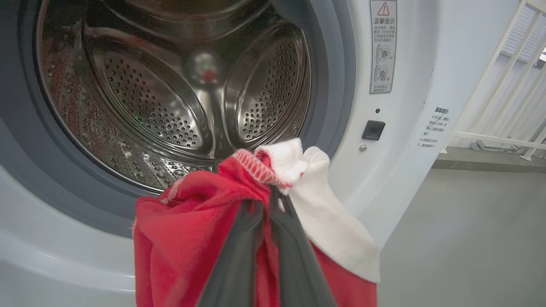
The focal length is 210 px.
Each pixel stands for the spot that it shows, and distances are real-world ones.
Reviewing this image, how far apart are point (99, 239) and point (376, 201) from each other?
0.333 m

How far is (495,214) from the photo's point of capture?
108.0 centimetres

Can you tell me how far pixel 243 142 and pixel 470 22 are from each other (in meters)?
0.508

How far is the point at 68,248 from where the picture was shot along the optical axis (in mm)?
235

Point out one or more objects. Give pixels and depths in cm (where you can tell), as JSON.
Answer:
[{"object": "clothes", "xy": [192, 238]}, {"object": "washing machine", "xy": [405, 128], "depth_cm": 22.0}]

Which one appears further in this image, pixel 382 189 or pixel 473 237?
pixel 473 237

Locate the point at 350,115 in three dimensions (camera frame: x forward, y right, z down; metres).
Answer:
(0.221, 0.082, -0.052)

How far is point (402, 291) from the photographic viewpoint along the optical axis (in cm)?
58.9

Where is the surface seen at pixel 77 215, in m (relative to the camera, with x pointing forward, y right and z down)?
(0.213, -0.212, 0.056)

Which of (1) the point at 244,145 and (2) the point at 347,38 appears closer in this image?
(2) the point at 347,38

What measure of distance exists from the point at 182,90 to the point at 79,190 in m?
0.354

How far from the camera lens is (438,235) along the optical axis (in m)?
0.848

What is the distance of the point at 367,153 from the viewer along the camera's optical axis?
24.4 centimetres

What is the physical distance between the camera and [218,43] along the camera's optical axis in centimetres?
47.2

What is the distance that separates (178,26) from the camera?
43.8 cm

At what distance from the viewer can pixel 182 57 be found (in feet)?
1.539

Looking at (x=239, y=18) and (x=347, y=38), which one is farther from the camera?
(x=239, y=18)

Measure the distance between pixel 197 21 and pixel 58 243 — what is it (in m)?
0.463
